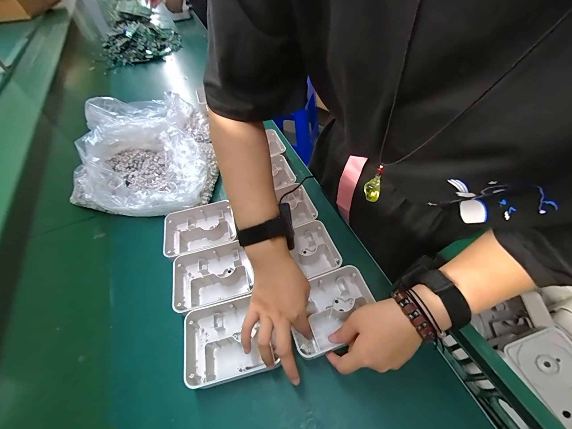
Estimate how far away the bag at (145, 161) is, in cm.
58.3
